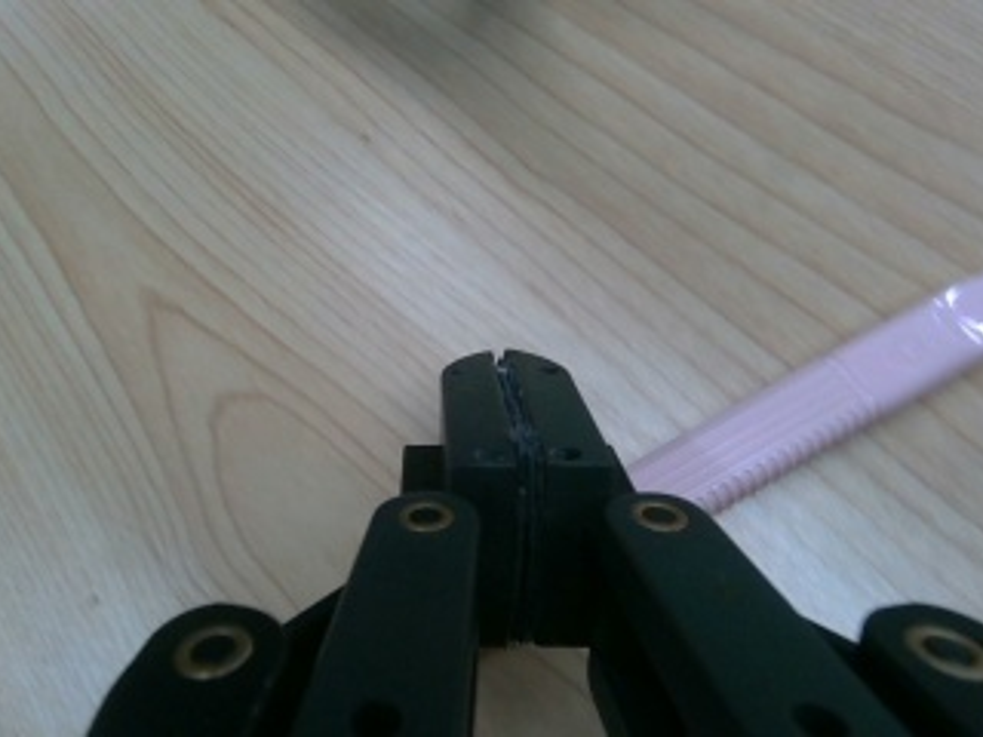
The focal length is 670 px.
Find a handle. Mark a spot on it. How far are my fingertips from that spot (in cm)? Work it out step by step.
Where the fingertips would meet: pixel (494, 406), depth ≈ 11.2 cm
Handle: pixel (852, 376), depth ≈ 11.1 cm
Ahead = object depth - fingertip depth = 11.1 - 11.2 = -0.1 cm
Right of the fingertips ≈ 6.0 cm
Down from the fingertips ≈ -0.5 cm
Total distance = sqrt(ahead^2 + right^2 + down^2) = sqrt((-0.1)^2 + 6.0^2 + (-0.5)^2) = 6.0 cm
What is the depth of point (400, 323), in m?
0.128
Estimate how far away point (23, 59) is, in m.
0.175
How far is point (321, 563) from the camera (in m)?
0.113
